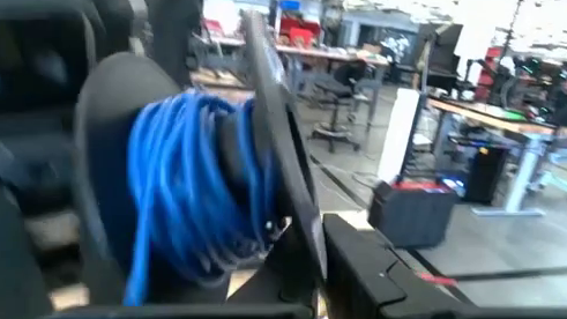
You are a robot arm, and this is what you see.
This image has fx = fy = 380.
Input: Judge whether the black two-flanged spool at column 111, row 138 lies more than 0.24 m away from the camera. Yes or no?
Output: no
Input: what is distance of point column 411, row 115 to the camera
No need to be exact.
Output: 2.3 m
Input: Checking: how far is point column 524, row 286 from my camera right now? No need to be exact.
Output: 2.0 m
